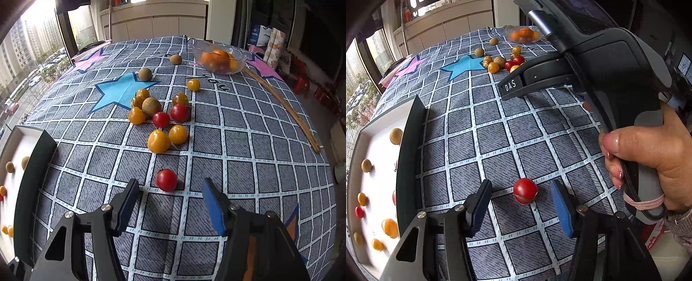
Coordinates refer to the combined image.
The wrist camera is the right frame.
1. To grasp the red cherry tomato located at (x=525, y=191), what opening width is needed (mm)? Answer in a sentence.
To grasp the red cherry tomato located at (x=525, y=191), the gripper must open about 21 mm.
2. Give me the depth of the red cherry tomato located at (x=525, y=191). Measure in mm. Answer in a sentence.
Relative to the camera, the red cherry tomato located at (x=525, y=191) sits at a depth of 106 mm.
